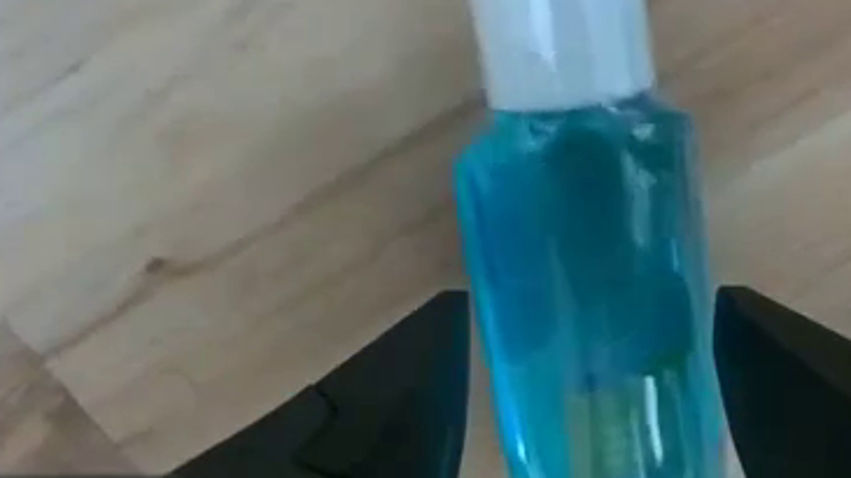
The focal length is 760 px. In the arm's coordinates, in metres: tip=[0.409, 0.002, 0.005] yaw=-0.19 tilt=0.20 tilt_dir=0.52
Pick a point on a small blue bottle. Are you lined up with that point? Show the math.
Small blue bottle: at (586, 290)
Where the gripper would land: (601, 311)
Gap right in the picture ≈ -0.004 m
Gap up in the picture ≈ 0.006 m
Picture right, in the arm's axes = (cos(yaw), sin(yaw)) = (cos(-0.19), sin(-0.19)) = (0.982, -0.189)
Picture up, in the arm's axes = (-sin(yaw), cos(yaw)) = (0.189, 0.982)
Move = gap right * picture right + gap up * picture up = -0.004 * (0.982, -0.189) + 0.006 * (0.189, 0.982) = (-0.003, 0.007) m
Goal = tip + move = (0.409, 0.002) + (-0.003, 0.007) = (0.406, 0.009) m
Length of the move = sqrt((-0.003)^2 + 0.007^2) = 0.008 m
Lined up (within 0.02 m)? 0.008 < 0.02, so yes
